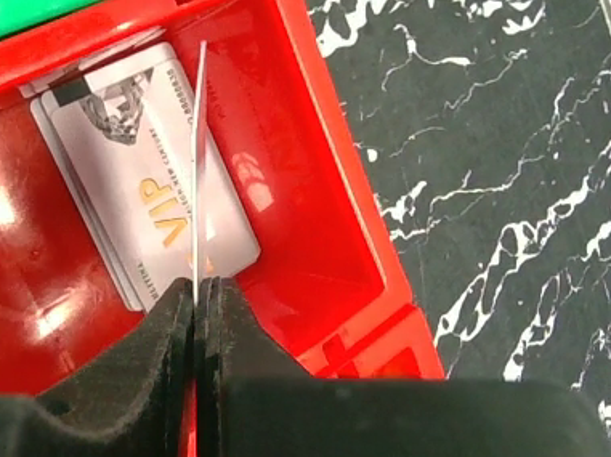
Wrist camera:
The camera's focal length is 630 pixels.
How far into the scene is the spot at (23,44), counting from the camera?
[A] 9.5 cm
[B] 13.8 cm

B

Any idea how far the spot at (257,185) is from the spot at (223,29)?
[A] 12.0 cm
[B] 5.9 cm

B

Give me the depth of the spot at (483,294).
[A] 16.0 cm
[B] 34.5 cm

B

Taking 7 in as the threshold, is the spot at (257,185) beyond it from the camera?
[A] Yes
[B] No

A

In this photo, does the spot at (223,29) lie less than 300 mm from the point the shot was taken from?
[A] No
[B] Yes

B

